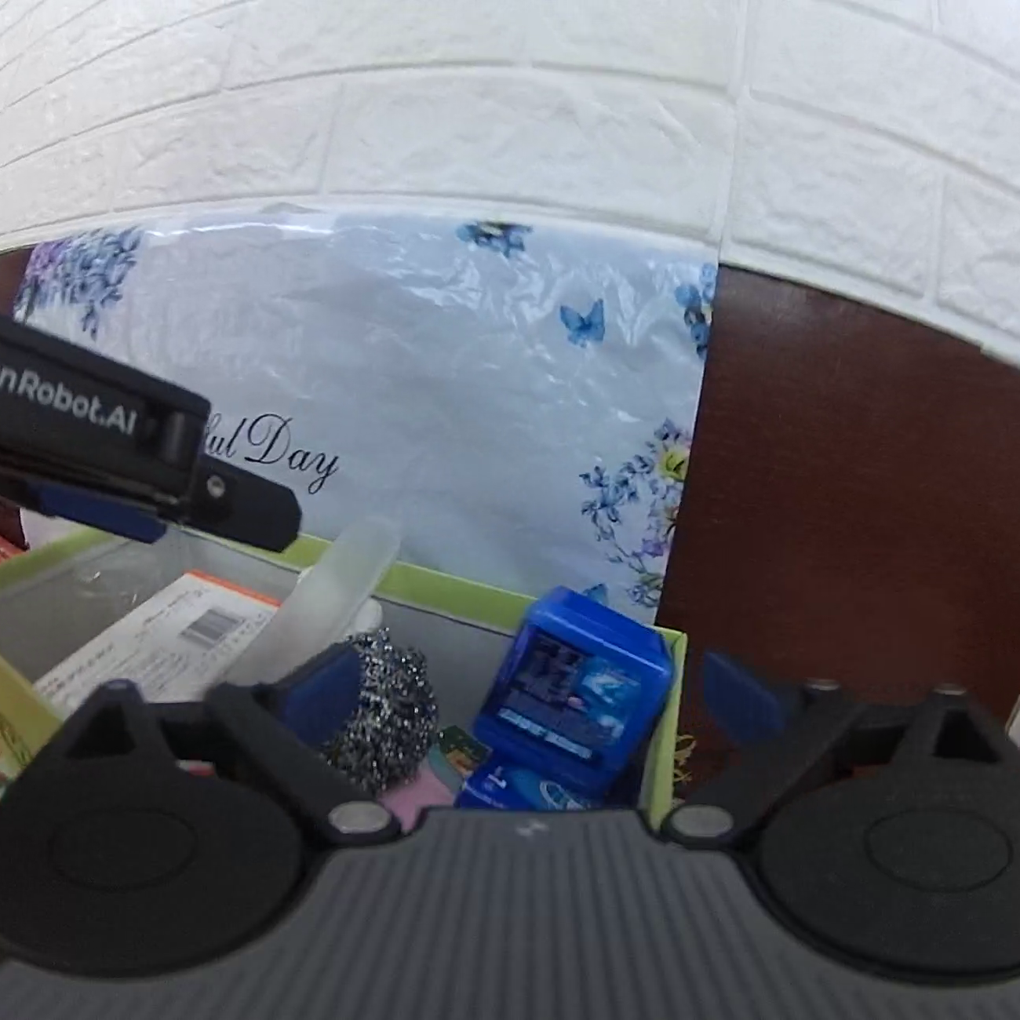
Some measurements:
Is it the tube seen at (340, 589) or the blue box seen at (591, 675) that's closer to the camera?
blue box

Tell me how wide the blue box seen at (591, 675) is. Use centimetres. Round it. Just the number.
5

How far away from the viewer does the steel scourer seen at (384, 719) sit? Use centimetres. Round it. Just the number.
17

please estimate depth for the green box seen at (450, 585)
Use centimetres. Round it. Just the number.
25

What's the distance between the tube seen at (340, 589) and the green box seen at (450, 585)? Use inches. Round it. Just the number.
2

